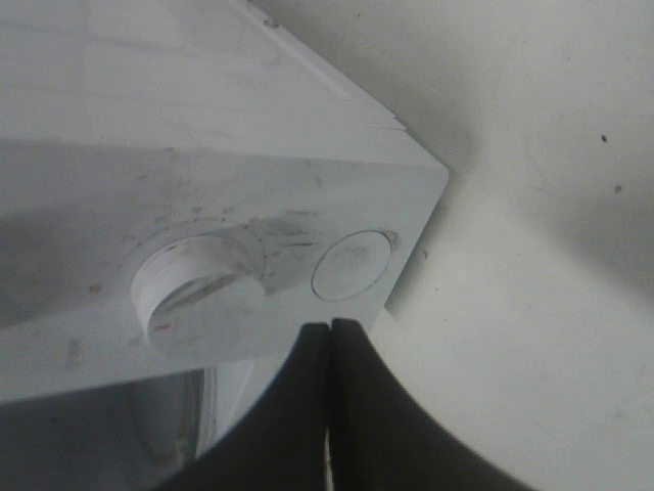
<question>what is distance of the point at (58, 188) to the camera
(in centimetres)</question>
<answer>12.5 centimetres</answer>
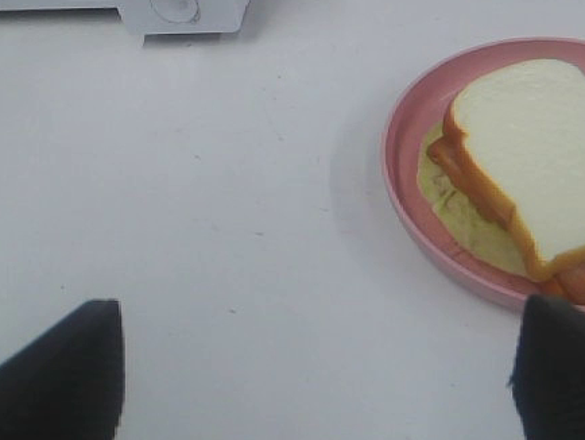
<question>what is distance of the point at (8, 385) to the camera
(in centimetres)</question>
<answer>8.9 centimetres</answer>
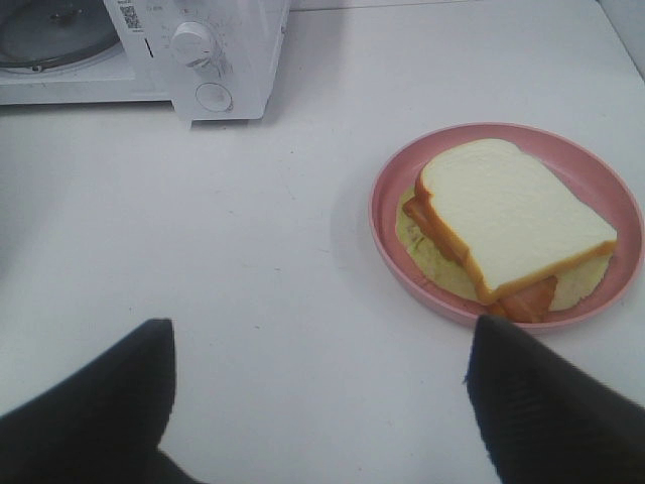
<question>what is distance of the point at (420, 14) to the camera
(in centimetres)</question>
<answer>66.6 centimetres</answer>
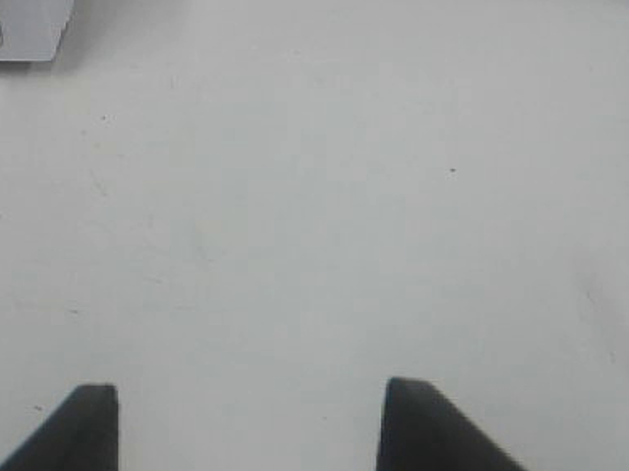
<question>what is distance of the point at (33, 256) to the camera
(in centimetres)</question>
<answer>43.7 centimetres</answer>
